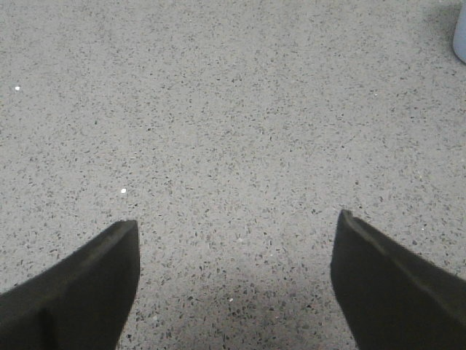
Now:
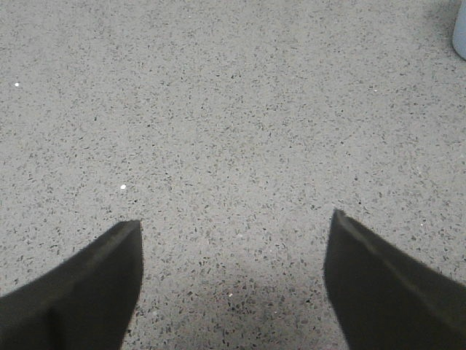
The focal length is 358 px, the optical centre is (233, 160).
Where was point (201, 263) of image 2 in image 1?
[201, 268]
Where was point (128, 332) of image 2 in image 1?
[128, 337]
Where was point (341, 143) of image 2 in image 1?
[342, 147]
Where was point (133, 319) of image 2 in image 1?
[133, 324]
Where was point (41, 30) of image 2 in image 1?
[42, 34]
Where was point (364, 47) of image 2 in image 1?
[364, 51]
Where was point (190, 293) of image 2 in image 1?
[190, 298]
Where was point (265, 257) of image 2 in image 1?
[266, 262]
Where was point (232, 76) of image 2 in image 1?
[233, 80]
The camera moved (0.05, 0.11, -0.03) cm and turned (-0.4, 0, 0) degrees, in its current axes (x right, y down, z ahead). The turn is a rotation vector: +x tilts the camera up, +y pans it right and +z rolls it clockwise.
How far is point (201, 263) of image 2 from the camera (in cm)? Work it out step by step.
Match in image 1: (201, 268)
Lens distortion: small
Corrected for the turn = (201, 268) rotated by (0.4, 0, 0) degrees = (201, 265)
Disparity in y = 265 - 263 = 2 px, too small to triangulate
Estimated depth: about 24.4 cm
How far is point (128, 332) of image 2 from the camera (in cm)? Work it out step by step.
Match in image 1: (128, 337)
Lens distortion: small
Corrected for the turn = (128, 337) rotated by (0.4, 0, 0) degrees = (128, 334)
Disparity in y = 334 - 332 = 2 px, too small to triangulate
Estimated depth: about 22.5 cm
